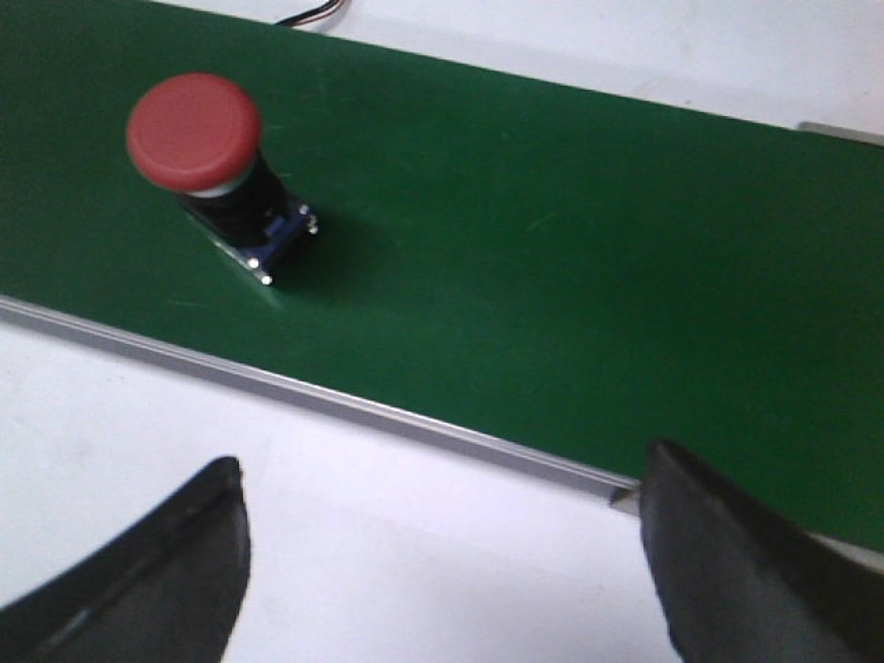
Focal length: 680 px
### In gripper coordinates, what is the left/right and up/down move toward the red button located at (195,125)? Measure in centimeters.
7.0 cm to the left, then 5.4 cm up.

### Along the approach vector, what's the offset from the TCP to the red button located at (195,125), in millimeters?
~94 mm.

